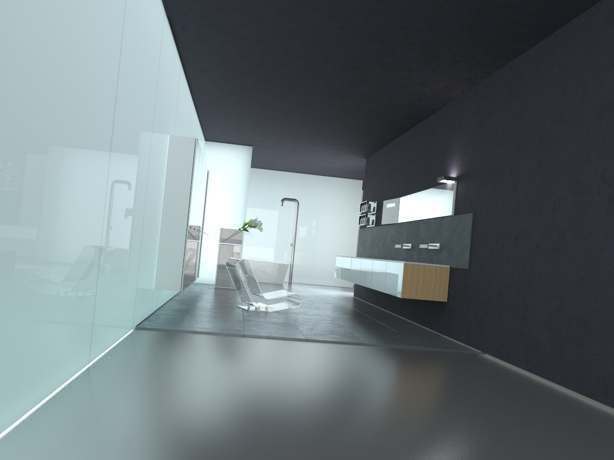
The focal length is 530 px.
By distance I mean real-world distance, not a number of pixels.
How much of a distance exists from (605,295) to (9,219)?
4653 millimetres

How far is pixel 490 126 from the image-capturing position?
7293 millimetres

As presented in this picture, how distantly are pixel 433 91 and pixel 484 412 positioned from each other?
567 centimetres

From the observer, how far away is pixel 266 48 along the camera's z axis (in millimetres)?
7222

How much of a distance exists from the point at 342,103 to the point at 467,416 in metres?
6.73

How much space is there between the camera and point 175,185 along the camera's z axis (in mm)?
7604

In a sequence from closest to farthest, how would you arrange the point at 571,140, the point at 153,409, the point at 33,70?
the point at 33,70 → the point at 153,409 → the point at 571,140

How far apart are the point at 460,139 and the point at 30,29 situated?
6.79 m

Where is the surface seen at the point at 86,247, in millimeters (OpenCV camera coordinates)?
(-1649, 41, 3968)

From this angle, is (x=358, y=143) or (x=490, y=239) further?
(x=358, y=143)

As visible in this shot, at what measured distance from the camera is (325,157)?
1495cm

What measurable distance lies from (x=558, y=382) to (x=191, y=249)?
5.54 m

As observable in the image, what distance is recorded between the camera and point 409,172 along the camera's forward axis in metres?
10.7

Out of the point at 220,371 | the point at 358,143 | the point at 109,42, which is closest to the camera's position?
the point at 109,42

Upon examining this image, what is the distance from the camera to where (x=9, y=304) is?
8.88ft

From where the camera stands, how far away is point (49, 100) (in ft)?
9.75

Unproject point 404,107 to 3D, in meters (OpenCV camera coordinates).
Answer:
(1.72, -2.36, 9.36)

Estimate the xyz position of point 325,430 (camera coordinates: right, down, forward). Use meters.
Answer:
(0.11, 1.18, 3.32)

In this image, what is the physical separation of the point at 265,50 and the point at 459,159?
3.37 meters

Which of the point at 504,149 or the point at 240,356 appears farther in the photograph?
the point at 504,149

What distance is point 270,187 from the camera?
18.1 meters

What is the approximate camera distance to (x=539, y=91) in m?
6.13

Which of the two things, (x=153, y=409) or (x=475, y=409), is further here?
(x=475, y=409)
